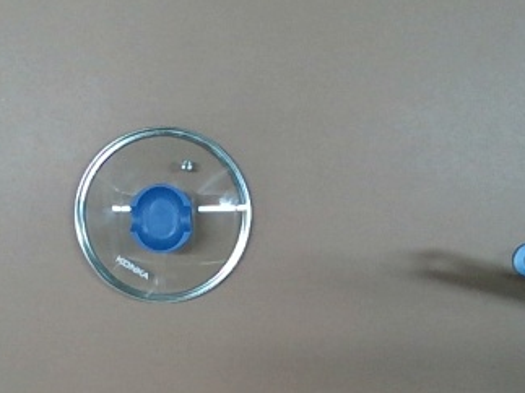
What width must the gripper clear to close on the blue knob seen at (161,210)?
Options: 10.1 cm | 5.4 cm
5.4 cm
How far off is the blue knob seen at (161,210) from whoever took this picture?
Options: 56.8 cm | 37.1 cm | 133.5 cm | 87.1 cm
56.8 cm
